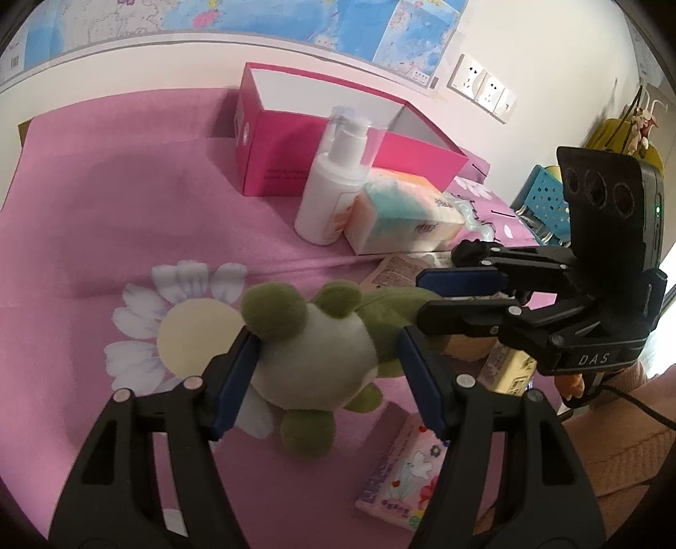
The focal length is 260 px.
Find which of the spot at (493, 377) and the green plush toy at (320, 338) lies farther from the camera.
the spot at (493, 377)
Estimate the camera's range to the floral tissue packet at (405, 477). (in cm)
9.8 cm
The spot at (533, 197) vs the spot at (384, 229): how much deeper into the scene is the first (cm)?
50.1 cm
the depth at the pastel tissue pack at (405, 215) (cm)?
20.9 cm
